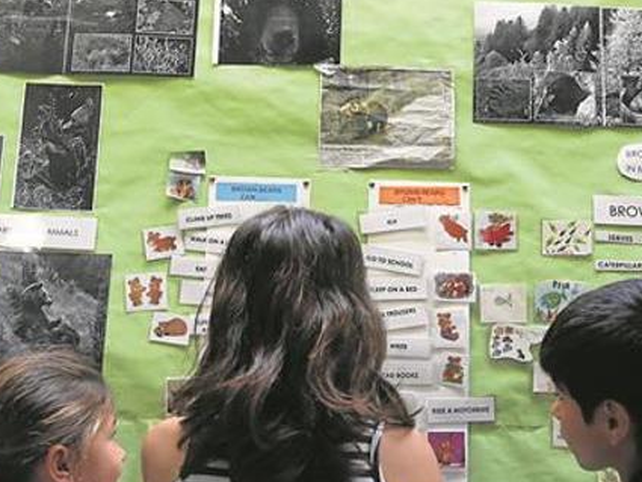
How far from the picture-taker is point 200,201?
167 centimetres

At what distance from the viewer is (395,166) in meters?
1.67

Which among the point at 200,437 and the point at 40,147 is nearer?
the point at 200,437

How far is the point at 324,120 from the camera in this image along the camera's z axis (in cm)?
168

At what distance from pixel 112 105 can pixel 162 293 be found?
333mm

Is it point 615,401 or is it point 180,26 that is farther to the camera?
point 180,26

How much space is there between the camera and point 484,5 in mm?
1713

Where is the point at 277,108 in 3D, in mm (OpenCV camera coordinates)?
(-74, -226, 1684)

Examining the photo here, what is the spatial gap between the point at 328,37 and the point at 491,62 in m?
0.28

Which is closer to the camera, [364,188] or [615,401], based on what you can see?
[615,401]

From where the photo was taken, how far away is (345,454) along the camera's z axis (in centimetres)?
106

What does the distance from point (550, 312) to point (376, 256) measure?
298mm

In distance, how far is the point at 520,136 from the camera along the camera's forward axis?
5.52 ft

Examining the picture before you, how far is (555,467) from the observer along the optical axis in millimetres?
1623

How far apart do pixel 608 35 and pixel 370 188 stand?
490 mm

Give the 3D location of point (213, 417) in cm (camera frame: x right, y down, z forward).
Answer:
(-11, 19, 107)

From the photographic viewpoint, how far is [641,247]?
166 cm

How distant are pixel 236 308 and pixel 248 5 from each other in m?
0.76

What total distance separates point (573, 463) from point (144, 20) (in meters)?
1.03

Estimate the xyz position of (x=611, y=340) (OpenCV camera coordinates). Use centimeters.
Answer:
(30, 10, 102)

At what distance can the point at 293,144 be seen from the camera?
1680mm
